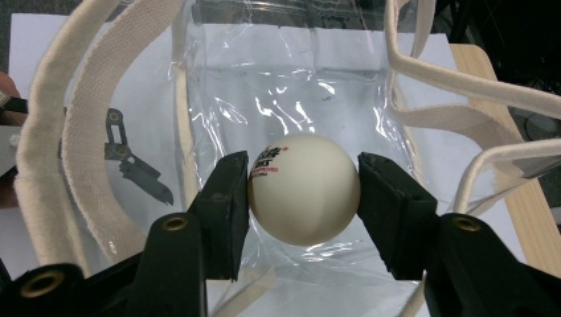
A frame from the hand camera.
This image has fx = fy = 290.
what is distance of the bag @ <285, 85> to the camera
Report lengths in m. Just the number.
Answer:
0.314
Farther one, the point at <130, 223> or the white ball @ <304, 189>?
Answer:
point at <130, 223>
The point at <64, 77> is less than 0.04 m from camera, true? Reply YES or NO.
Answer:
NO.
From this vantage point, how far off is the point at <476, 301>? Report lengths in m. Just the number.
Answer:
0.048
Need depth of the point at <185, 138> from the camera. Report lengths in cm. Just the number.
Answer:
26.5
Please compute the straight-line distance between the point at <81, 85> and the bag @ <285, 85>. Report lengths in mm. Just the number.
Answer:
222
